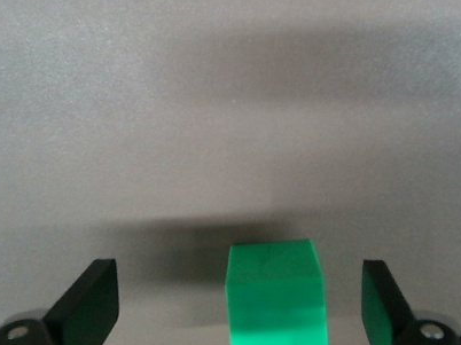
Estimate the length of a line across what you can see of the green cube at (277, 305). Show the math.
Physical span ~ 3.4 cm
Edge pixels: (228, 309), (324, 302)
Span in the image = sqrt((324 - 228)**2 + (309 - 302)**2) = 96 px
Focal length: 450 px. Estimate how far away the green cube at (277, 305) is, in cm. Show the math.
Depth = focal length * physical span / span in the image = 450 * 3.4 / 96 = 15.9 cm
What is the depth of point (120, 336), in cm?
19.5
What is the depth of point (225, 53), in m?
0.182
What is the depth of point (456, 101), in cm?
18.7
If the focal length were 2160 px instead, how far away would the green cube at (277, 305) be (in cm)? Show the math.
Depth = focal length * physical span / span in the image = 2160 * 3.4 / 96 = 76.5 cm
